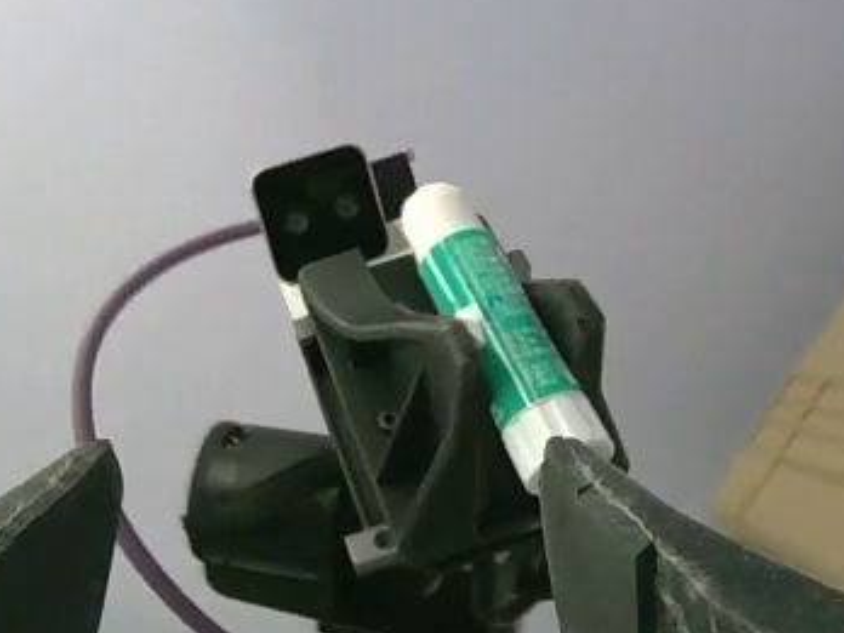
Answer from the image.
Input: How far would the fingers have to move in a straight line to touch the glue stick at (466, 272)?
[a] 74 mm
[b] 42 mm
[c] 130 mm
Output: [a] 74 mm
